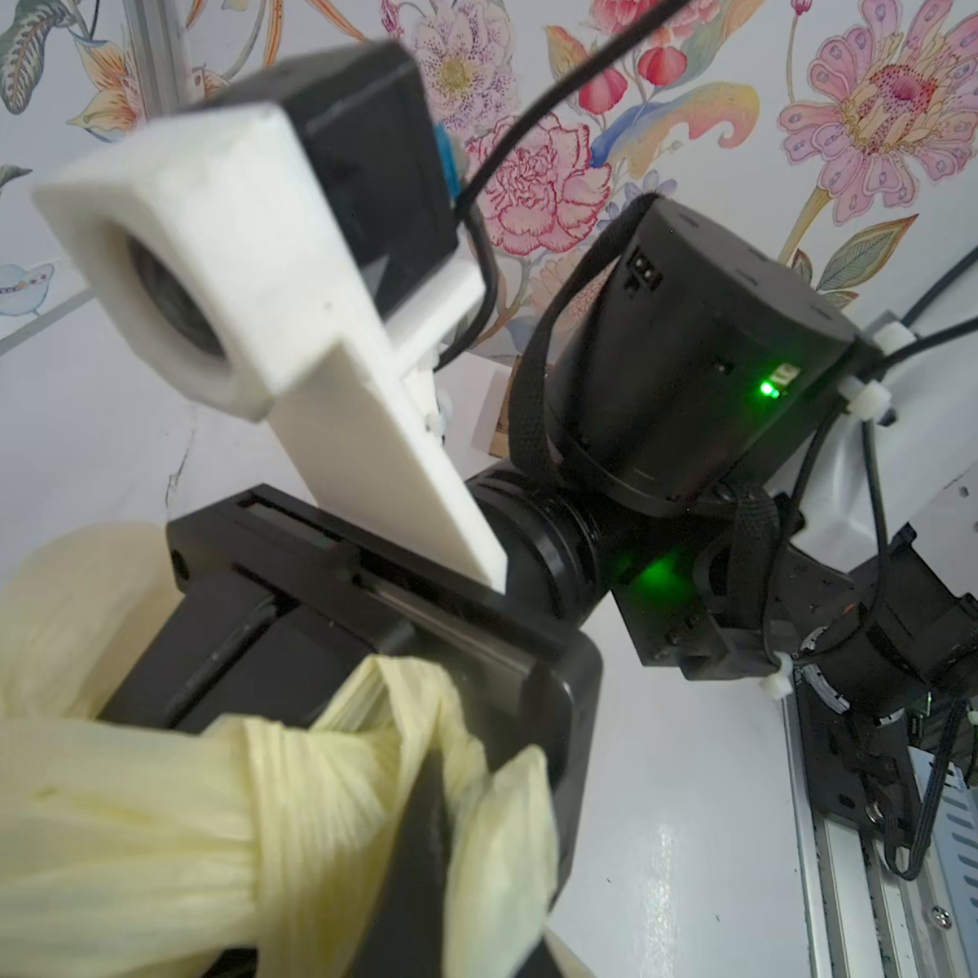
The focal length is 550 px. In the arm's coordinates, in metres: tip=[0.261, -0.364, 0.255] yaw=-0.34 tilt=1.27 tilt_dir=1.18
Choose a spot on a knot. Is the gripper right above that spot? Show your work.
Knot: pixel (275, 805)
Going straight down, the gripper lands at: (375, 973)
Error right in the image: about -0.028 m
Error up in the image: about -0.007 m (measured in the arm's xy plane; from this camera angle, the point appears above the landing spot)
Image right, in the arm's axes = (cos(yaw), sin(yaw)) = (cos(-0.34), sin(-0.34)) = (0.943, -0.333)
Image up, in the arm's axes = (-sin(yaw), cos(yaw)) = (0.333, 0.943)
Move = error right * image right + error up * image up = -0.028 * (0.943, -0.333) + (-0.007) * (0.333, 0.943) = (-0.029, 0.003) m
Target = tip + move = (0.261, -0.364) + (-0.029, 0.003) = (0.232, -0.361) m
Length of the move = sqrt((-0.029)^2 + 0.003^2) = 0.029 m
Lined up (within 0.02 m)? 0.029 >= 0.02, so no
